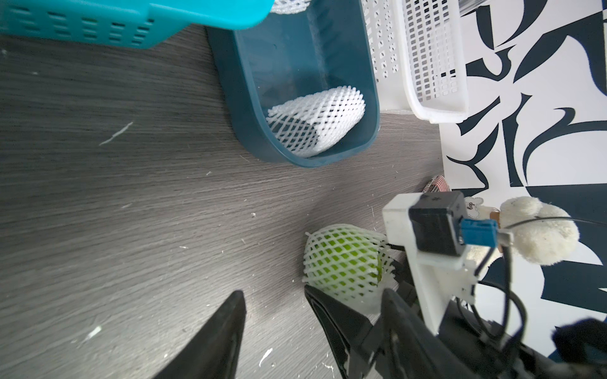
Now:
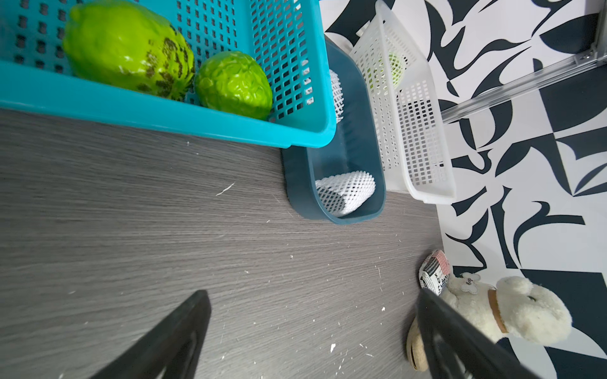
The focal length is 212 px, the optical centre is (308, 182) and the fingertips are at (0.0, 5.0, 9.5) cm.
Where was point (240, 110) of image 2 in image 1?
out of view
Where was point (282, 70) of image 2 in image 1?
out of view
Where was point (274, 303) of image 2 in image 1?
[234, 275]
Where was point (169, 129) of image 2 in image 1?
out of view
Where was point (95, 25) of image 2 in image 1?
out of view
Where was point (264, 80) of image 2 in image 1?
out of view
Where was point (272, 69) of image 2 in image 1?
out of view
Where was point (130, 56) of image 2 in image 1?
out of view
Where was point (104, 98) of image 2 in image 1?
out of view
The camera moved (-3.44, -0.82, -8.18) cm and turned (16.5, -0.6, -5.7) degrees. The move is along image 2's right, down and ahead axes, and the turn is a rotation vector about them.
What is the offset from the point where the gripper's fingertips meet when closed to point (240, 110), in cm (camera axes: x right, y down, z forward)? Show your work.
Same point in image 1: out of view, so can't triangulate
Estimated depth ≈ 20.0 cm
Right of the camera ≈ -6.4 cm
Down from the camera ≈ -6.4 cm
From the fingertips = (right, down, depth) - fingertips = (-6.4, -6.4, 20.0) - (0.0, 5.0, 9.5) = (-6.4, -11.4, 10.5) cm
Between the fingers? no
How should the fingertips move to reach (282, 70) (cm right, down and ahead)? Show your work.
Same point in image 1: out of view, so can't triangulate
Estimated depth ≈ 24.4 cm
Right of the camera ≈ -3.0 cm
Down from the camera ≈ -12.1 cm
From the fingertips = (right, down, depth) - fingertips = (-3.0, -12.1, 24.4) - (0.0, 5.0, 9.5) = (-3.0, -17.1, 14.9) cm
Between the fingers? no
